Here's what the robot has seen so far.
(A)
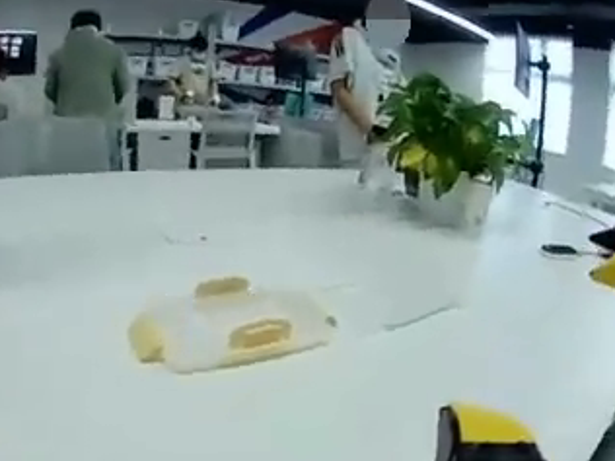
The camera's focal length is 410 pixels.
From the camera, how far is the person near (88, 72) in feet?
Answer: 6.9
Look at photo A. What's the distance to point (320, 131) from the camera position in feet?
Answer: 9.7
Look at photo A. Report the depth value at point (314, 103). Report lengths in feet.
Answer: 14.1
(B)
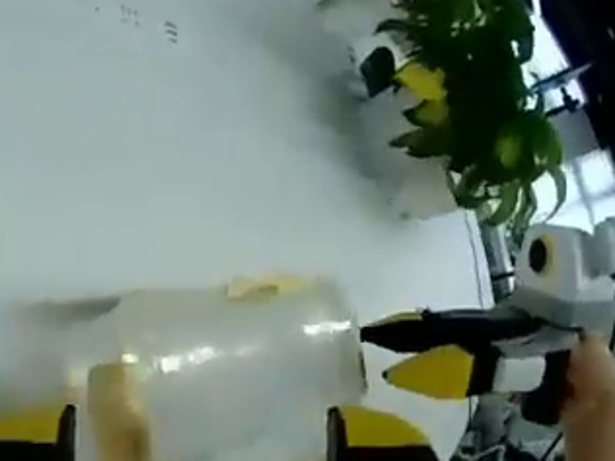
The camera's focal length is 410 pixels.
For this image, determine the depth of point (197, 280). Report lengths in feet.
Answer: 0.8
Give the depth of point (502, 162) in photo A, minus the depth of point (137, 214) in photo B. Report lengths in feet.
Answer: 2.1
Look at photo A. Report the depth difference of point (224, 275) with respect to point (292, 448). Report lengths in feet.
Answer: 0.8
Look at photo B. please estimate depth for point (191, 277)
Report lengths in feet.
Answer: 0.8
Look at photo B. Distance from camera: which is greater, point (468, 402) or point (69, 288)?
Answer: point (468, 402)
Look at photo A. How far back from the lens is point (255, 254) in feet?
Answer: 2.0
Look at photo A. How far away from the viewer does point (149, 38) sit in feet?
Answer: 16.0
